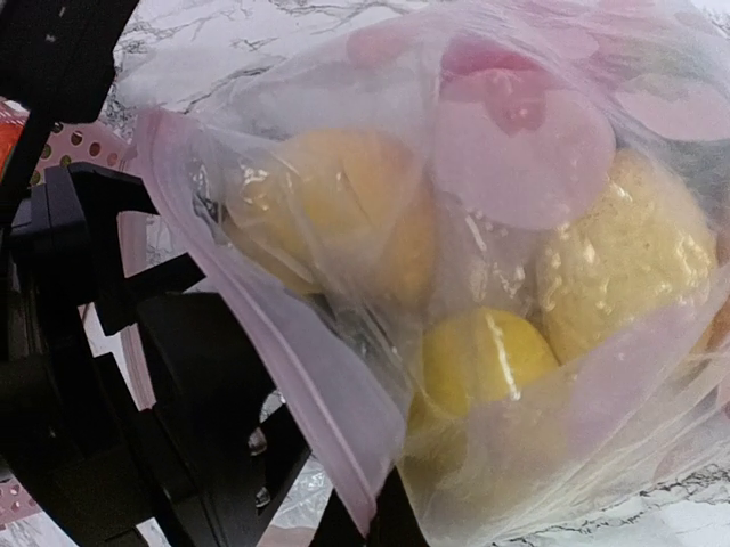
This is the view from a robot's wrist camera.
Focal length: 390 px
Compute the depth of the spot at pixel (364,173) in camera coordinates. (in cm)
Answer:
Roughly 13.6 cm.
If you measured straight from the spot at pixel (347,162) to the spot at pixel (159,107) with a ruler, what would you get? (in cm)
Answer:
Roughly 18.1 cm.
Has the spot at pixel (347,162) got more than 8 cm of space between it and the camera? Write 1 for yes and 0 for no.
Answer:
1
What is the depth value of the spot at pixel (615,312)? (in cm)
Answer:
I'd estimate 11.1 cm.
